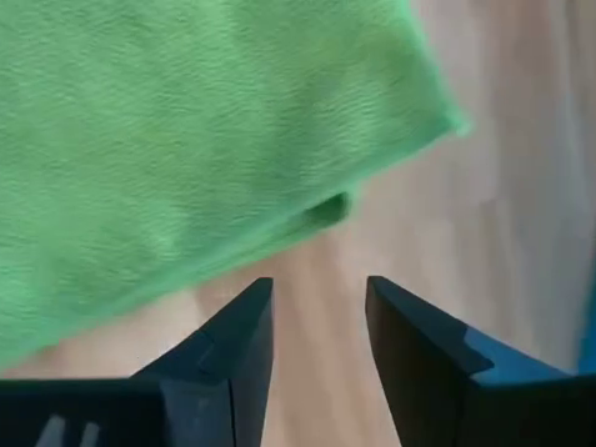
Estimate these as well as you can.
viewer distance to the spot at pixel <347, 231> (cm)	15.2
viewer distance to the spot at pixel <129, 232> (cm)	12.9
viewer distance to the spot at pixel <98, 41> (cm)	12.2
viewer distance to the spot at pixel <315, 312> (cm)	15.1
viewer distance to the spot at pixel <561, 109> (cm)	17.5
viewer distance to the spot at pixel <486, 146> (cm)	16.6
